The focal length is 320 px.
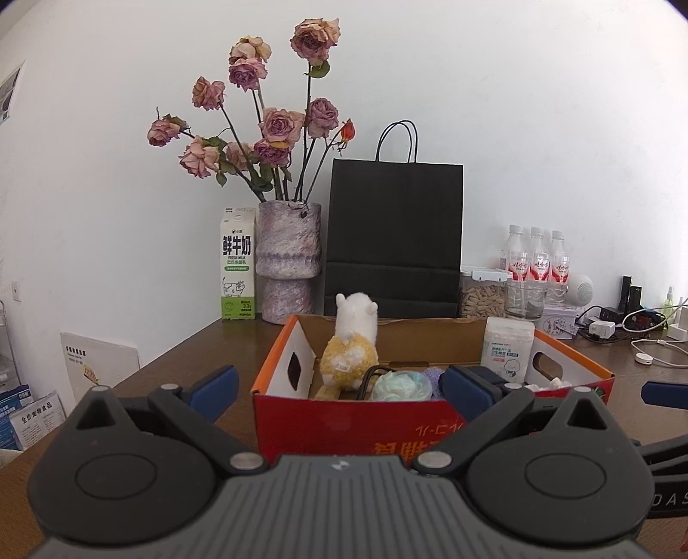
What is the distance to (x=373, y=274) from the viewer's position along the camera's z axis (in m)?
0.589

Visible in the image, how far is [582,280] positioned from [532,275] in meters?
0.147

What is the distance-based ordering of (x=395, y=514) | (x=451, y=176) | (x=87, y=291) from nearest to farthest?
(x=395, y=514) < (x=451, y=176) < (x=87, y=291)

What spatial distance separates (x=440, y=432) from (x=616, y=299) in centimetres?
82.7

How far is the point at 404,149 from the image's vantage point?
64.5 centimetres

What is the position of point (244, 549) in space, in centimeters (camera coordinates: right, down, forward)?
(-1.4, 3.9, 3.5)

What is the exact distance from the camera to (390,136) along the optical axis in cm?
64.2

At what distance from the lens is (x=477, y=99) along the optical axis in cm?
61.3

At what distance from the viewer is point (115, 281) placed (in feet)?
2.501

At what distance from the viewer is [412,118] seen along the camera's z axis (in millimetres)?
636

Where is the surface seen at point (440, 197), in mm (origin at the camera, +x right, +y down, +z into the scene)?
(181, -167, 556)

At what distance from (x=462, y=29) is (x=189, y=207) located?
32.86 inches

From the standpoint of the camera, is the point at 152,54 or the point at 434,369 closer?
the point at 434,369

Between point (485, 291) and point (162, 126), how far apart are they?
69.8 cm

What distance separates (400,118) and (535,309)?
49.5 cm

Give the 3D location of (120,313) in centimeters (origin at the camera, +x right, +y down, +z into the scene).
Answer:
(-64.7, 7.4, 77.7)

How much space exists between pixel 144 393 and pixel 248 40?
0.573m

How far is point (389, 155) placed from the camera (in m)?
0.649

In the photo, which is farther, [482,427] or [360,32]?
[360,32]

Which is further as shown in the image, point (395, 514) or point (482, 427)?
point (482, 427)

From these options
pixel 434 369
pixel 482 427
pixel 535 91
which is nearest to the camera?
pixel 482 427

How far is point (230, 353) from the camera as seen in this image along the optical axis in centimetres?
46.3

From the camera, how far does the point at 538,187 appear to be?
24.93 inches
